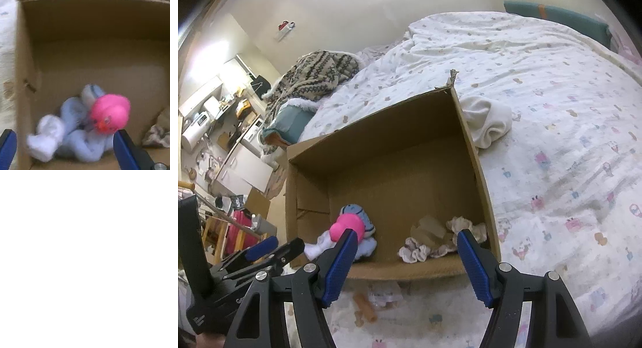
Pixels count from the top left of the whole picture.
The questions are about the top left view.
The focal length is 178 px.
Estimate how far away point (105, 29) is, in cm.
24.3
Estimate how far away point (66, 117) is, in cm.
22.1
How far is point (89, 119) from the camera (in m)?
0.218
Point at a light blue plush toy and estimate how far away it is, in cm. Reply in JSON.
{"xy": [79, 137], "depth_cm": 19.5}
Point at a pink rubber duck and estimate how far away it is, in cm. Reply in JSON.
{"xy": [110, 113], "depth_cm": 16.9}
